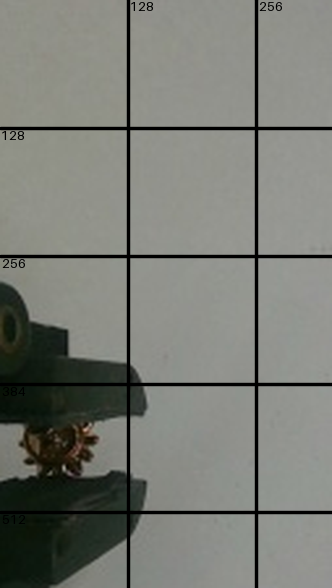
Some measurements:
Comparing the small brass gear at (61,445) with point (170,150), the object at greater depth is point (170,150).
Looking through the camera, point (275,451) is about 18.4 centimeters away.
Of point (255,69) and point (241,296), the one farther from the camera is point (255,69).
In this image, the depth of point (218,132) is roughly 20.8 centimeters.
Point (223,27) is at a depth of 22.2 centimeters.
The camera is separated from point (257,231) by 20.6 centimeters.
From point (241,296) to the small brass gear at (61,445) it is 11.0 centimeters.
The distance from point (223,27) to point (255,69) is 1.8 centimeters.
